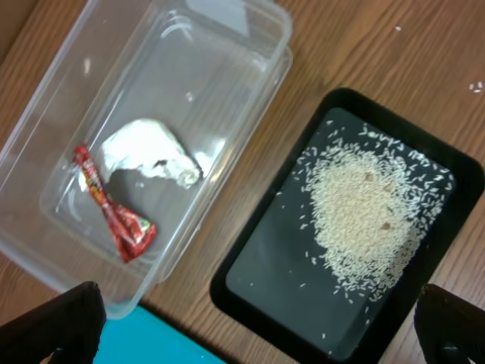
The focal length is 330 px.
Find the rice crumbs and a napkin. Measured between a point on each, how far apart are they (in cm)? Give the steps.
Rice crumbs: at (372, 218), depth ≈ 37.1 cm
Napkin: at (150, 152), depth ≈ 36.1 cm
Offset in the image plane ≈ 25.9 cm
Depth offset = 37.1 - 36.1 = 1.0 cm
Straight-line distance = sqrt(offset in the image plane^2 + depth offset^2) = sqrt(25.9^2 + 1.0^2) = 25.9 cm
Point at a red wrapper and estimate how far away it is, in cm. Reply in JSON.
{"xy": [115, 207], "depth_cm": 36.4}
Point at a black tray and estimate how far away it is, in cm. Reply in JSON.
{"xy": [261, 274], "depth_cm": 38.1}
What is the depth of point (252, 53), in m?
0.386
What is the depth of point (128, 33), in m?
0.381
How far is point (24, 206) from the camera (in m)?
0.363
